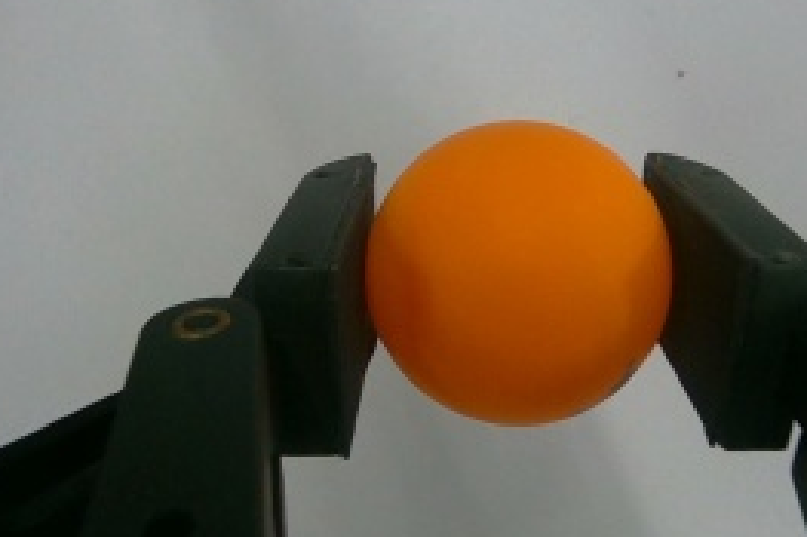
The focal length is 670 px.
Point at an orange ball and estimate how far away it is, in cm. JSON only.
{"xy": [520, 250], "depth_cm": 8.7}
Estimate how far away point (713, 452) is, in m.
0.203
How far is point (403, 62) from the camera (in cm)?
22.5
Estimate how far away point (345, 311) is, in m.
0.083
